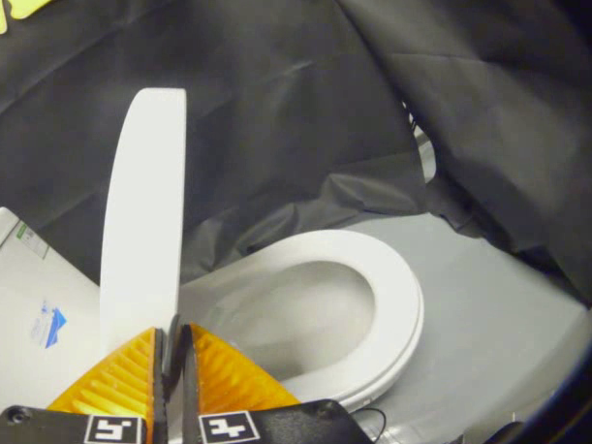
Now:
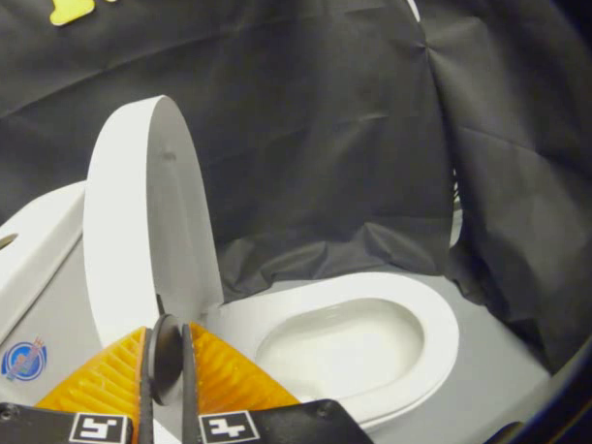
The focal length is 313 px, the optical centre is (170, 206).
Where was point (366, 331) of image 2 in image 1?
[322, 295]
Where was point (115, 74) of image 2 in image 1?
[29, 98]
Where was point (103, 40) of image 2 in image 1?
[7, 70]
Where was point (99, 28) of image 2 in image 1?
[0, 61]
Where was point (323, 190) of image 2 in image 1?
[272, 154]
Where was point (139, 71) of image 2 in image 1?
[49, 89]
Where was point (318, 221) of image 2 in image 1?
[278, 185]
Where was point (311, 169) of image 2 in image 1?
[252, 136]
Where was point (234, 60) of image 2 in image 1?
[135, 52]
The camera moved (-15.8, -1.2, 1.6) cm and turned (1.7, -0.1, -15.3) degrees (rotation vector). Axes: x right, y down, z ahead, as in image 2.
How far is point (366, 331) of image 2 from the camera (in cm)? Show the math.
Same point in image 1: (322, 295)
Lens distortion: too large to triangulate
Estimated depth ≈ 44.3 cm
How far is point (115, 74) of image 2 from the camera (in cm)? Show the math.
Same point in image 1: (29, 98)
Lens distortion: too large to triangulate
Estimated depth ≈ 83.1 cm
